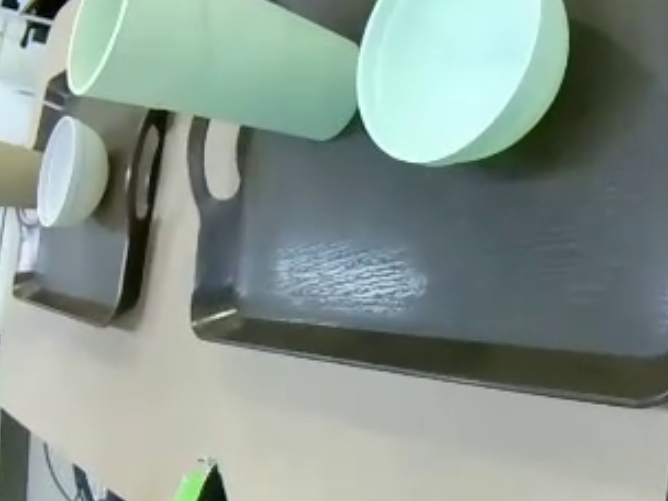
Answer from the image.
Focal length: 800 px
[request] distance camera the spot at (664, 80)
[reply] 31.1 cm
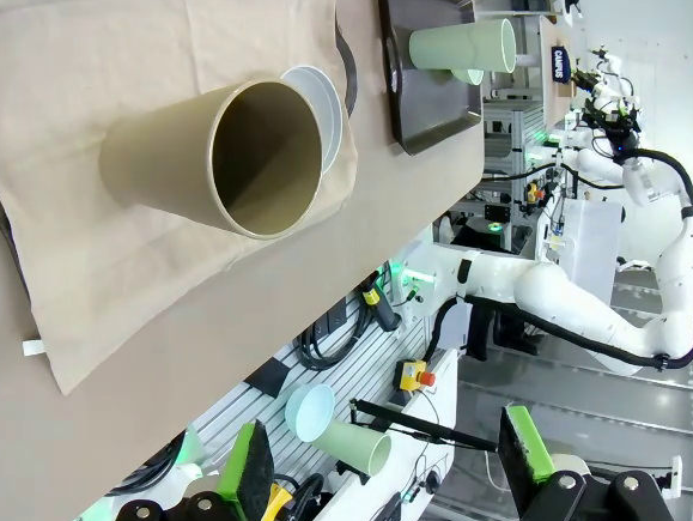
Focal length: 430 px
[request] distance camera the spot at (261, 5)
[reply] 38.6 cm
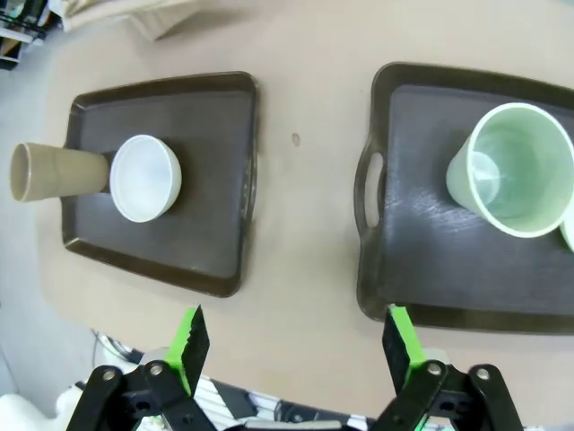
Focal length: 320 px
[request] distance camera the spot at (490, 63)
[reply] 30.4 cm
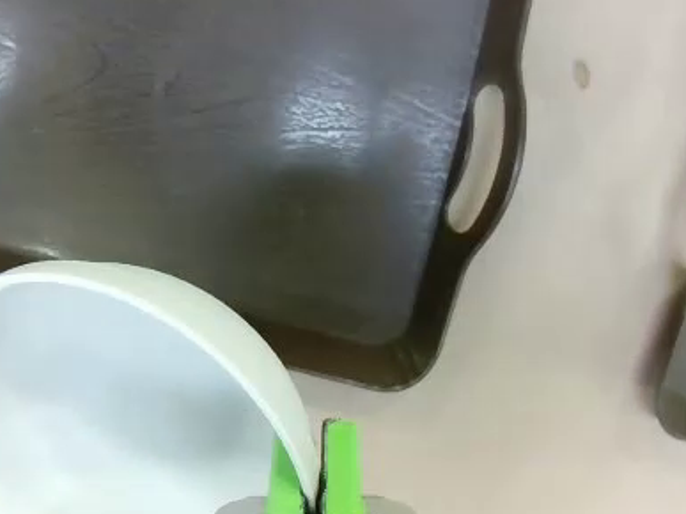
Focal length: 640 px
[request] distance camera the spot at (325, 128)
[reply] 36.6 cm
